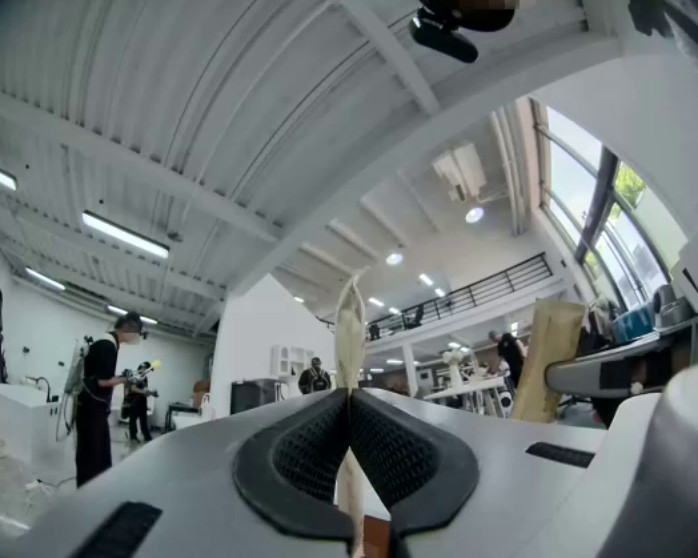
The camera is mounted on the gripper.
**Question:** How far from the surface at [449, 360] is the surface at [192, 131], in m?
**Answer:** 2.770 m

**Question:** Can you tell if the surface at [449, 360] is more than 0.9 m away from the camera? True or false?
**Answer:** True

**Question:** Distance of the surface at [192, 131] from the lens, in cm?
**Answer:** 118.0 cm

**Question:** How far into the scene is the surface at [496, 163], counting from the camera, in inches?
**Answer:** 169.5 in

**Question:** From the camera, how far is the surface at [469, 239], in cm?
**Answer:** 632.2 cm

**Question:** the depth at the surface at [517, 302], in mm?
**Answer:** 4742 mm

